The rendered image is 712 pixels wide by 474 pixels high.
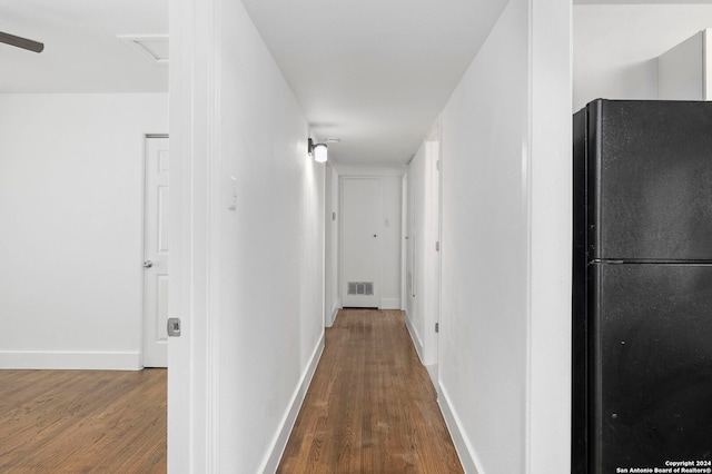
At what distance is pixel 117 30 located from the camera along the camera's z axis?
2.83m

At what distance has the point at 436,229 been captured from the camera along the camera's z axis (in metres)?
4.96

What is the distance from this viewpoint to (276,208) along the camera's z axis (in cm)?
277

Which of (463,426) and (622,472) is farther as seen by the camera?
(463,426)

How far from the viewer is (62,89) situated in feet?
13.6

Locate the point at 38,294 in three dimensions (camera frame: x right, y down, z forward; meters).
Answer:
(-2.83, 0.51, 4.32)

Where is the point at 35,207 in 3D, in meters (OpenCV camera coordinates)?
(-2.85, -0.26, 4.31)

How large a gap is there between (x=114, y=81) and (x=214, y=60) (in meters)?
2.74

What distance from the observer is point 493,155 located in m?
2.25

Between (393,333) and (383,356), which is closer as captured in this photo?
(383,356)

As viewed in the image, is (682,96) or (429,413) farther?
(429,413)

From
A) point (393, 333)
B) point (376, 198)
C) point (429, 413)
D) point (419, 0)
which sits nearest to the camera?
point (419, 0)

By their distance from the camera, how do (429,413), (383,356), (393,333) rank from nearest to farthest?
(429,413) → (383,356) → (393,333)

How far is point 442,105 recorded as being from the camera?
3.68m

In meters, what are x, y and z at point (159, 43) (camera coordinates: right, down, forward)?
(-1.23, -1.21, 3.03)

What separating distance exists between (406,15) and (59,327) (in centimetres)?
403

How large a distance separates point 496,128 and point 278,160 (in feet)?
4.18

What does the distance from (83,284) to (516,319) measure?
12.8 feet

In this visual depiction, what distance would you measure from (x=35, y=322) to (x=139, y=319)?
3.08ft

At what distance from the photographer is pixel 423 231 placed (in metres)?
5.10

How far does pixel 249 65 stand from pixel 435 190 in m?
3.07

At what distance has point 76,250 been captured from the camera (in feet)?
14.1

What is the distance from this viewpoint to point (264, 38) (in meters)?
2.42
